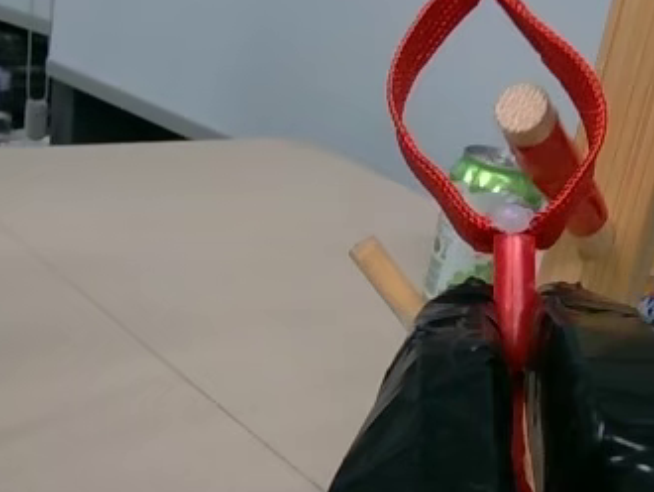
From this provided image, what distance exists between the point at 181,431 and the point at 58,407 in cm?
5.9

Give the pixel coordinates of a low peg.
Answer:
[530, 120]

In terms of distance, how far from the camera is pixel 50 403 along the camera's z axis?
38.4cm

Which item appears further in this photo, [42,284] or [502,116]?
[42,284]

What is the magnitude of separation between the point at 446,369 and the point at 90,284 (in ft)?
1.512

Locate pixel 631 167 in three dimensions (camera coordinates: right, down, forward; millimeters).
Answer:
(64, -17, 157)

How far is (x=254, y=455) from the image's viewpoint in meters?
0.363

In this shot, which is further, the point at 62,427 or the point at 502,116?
the point at 62,427

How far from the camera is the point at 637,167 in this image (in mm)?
157

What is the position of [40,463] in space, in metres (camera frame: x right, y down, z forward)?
(-0.118, 0.091, 0.343)

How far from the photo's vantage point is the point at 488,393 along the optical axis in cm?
6.7

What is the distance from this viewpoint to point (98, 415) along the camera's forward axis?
0.379 meters

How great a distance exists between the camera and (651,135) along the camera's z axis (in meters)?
0.154

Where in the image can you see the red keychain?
(500, 64)

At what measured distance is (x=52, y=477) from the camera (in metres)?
0.336

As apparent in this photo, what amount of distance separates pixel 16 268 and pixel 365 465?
1.594 ft

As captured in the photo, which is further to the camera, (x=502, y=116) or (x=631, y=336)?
(x=502, y=116)

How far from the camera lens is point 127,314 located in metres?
0.475
